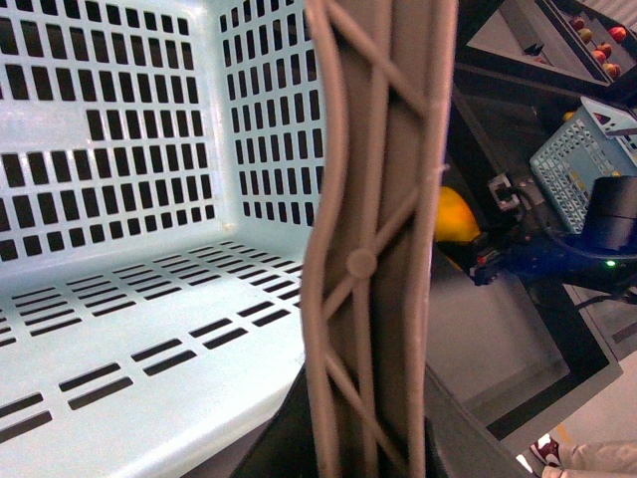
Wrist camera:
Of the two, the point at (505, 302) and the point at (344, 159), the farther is the point at (505, 302).
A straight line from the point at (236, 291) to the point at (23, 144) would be seventeen centimetres long.
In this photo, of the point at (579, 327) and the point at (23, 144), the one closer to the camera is the point at (23, 144).
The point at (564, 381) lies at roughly sixty-nine centimetres from the camera.
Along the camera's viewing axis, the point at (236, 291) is twenty-six centimetres out.
